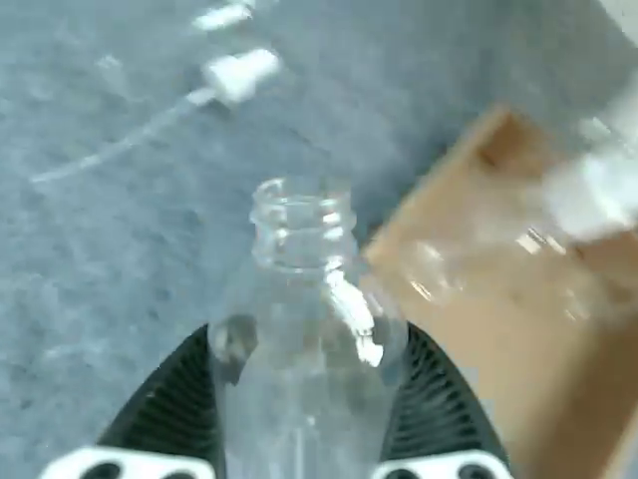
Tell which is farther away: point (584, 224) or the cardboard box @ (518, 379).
The cardboard box @ (518, 379).
